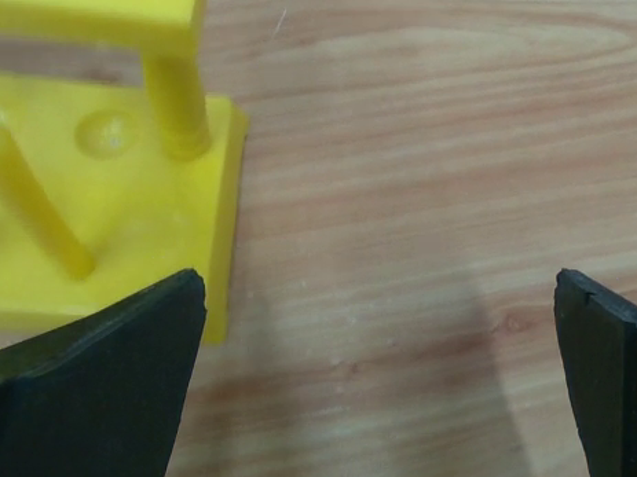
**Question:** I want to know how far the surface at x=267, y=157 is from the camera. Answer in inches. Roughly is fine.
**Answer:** About 8 in.

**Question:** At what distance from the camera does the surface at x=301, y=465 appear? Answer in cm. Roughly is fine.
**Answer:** 17 cm or so.

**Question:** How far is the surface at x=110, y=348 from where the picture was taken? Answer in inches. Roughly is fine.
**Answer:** Looks like 4 in.

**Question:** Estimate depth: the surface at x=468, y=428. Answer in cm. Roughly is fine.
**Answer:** 17 cm from the camera.

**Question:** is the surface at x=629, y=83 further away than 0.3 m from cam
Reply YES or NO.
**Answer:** NO

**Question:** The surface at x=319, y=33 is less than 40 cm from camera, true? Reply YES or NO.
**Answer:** YES

